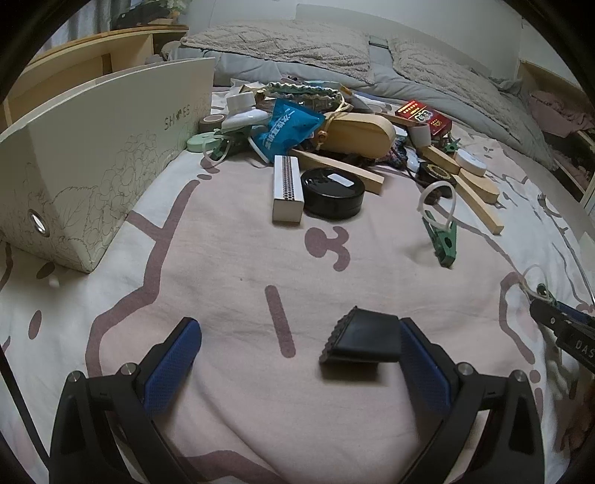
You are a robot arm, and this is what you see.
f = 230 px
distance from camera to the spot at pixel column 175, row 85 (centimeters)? 16.0 cm or so.
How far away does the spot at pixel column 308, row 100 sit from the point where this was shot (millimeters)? I'd say 197 mm.
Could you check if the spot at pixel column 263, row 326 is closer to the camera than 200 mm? Yes.
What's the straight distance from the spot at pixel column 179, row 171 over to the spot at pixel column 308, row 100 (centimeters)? Roughly 14.9 cm.
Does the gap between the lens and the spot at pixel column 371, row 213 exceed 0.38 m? No.
